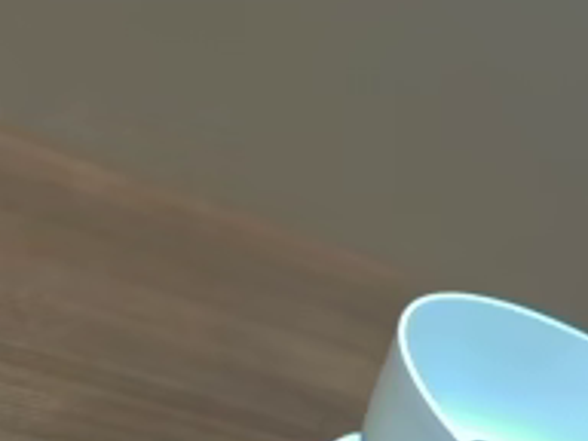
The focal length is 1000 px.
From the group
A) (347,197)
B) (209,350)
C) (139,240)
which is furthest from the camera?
(347,197)

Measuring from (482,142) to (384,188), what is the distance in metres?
0.07

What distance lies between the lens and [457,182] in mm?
688

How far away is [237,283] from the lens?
0.57m

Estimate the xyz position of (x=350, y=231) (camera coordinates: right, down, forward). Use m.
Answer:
(0.034, 0.007, 0.688)

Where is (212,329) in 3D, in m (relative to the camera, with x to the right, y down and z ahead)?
(-0.042, 0.055, 0.511)

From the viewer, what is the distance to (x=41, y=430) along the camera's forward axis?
376 mm

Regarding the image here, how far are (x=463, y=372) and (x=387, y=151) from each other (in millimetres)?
264

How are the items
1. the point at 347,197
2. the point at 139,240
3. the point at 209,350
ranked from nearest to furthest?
the point at 209,350, the point at 139,240, the point at 347,197

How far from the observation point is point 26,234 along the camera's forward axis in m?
0.50

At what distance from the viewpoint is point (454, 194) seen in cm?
69.2

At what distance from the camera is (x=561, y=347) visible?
43.7 centimetres

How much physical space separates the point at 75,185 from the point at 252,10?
0.15 meters

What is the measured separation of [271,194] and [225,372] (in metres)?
0.20

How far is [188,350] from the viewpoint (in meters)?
0.48

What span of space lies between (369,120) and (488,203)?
0.348 ft

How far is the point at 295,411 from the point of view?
48.3 centimetres

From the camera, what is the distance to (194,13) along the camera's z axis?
1.943ft

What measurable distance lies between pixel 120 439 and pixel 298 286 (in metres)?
0.23

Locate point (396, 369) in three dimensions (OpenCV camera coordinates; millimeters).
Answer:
(32, 50, 346)

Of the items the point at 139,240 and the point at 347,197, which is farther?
the point at 347,197
